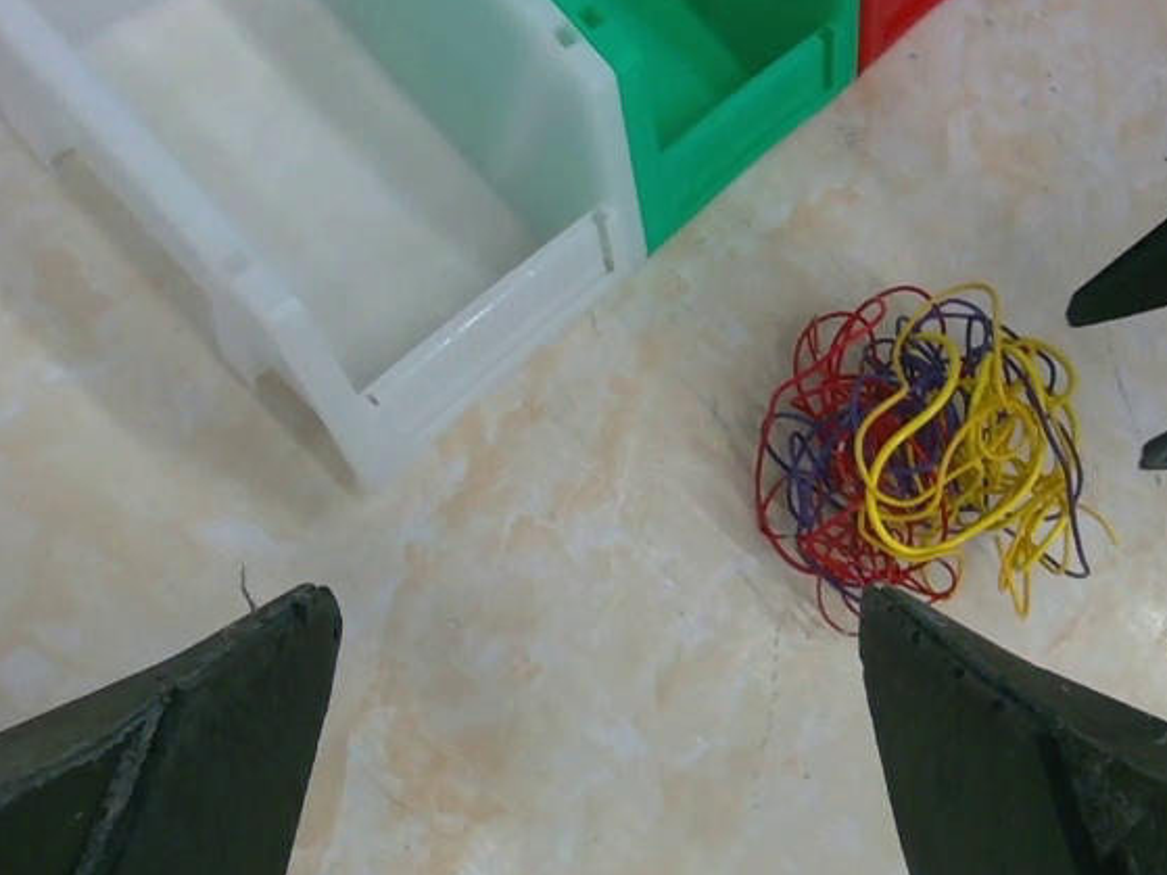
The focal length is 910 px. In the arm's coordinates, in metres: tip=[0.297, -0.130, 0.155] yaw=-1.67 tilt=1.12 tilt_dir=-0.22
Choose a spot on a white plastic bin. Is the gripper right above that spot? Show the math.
White plastic bin: pixel (355, 145)
Going straight down, the gripper lands at: (485, 661)
Offset right in the image ≈ -0.050 m
Offset up in the image ≈ 0.170 m
Image right, in the arm's axes = (cos(yaw), sin(yaw)) = (cos(-1.67), sin(-1.67)) = (-0.099, -0.995)
Image up, in the arm's axes = (-sin(yaw), cos(yaw)) = (0.995, -0.099)
Move = offset right · image right + offset up · image up = -0.050 · (-0.099, -0.995) + 0.170 · (0.995, -0.099) = (0.174, 0.033) m
New position = tip + move = (0.297, -0.130) + (0.174, 0.033) = (0.471, -0.097) m
Length of the move = √(0.174² + 0.033²) = 0.177 m
Lined up (within 0.02 m)? 0.177 ≥ 0.02, so no
